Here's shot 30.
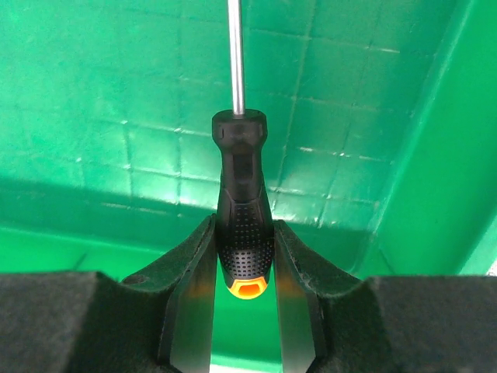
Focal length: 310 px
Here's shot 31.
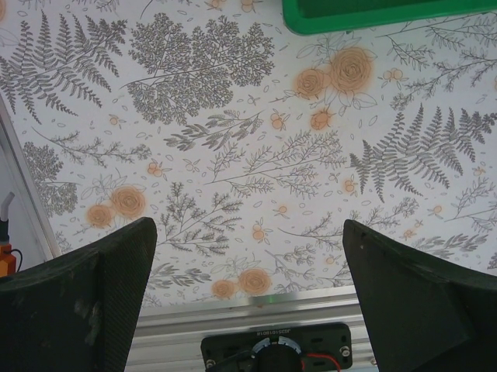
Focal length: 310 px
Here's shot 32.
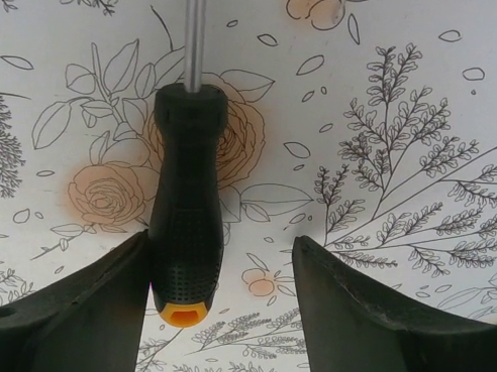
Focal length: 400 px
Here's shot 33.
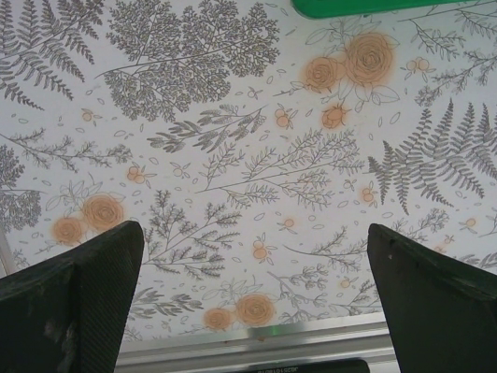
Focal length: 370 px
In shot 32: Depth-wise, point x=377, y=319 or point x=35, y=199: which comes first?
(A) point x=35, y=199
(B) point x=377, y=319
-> B
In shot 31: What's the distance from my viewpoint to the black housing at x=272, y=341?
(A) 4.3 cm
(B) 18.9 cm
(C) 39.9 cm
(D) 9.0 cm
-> C
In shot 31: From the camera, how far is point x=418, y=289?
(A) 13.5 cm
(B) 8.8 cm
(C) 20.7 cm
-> B
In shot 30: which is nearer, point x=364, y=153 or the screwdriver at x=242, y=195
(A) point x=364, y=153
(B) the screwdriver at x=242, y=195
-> B
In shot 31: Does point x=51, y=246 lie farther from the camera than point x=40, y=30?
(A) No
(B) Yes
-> B
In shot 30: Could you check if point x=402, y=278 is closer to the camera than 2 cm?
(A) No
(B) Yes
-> A
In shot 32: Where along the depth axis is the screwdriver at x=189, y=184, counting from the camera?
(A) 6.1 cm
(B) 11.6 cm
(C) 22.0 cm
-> B
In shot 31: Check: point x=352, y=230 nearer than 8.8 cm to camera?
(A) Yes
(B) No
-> B
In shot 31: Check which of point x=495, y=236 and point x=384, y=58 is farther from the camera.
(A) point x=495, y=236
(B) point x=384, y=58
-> A
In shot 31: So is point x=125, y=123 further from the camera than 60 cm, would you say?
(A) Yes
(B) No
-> B
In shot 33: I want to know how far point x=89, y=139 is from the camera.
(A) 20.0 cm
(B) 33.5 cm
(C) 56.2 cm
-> B
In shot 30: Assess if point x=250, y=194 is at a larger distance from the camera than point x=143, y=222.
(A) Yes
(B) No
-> B
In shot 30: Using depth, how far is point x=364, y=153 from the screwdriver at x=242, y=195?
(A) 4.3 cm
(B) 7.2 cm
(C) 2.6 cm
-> B
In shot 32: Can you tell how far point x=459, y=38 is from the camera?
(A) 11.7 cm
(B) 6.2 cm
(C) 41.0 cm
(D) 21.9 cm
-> A
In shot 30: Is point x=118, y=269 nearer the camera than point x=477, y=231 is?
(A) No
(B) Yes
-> A
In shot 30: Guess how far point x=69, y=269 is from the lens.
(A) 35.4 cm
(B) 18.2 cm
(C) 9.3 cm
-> B
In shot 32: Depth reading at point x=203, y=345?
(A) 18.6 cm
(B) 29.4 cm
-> A
